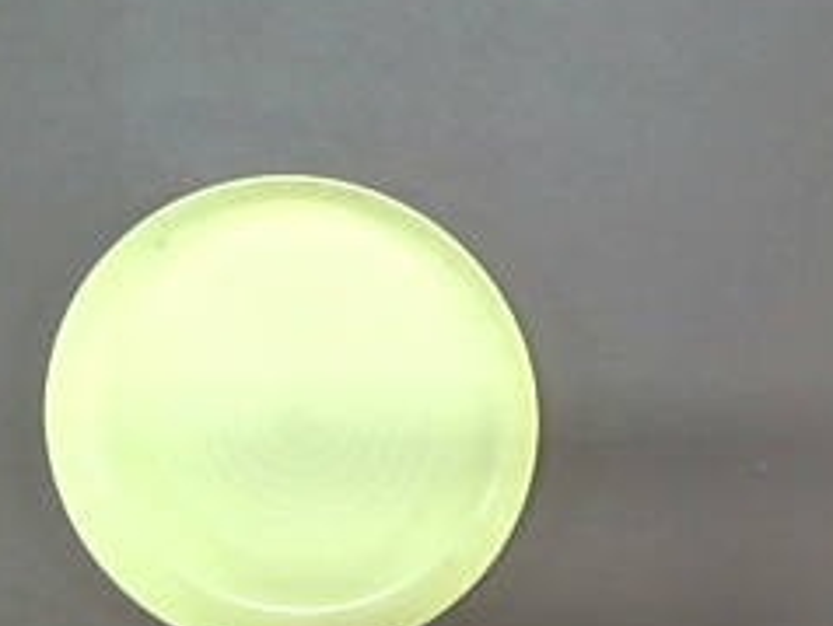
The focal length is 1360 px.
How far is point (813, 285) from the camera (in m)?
0.53
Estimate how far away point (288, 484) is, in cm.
53.3
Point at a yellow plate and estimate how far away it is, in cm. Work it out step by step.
Position in the image: (292, 393)
Edges: (47, 416), (537, 416)
Size in the image = 537 − 47 = 490 px
Physical size ≈ 18.6 cm
Depth = focal length × physical size ÷ size in the image = 1360 × 18.6 ÷ 490 = 51.6 cm
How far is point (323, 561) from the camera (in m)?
0.54
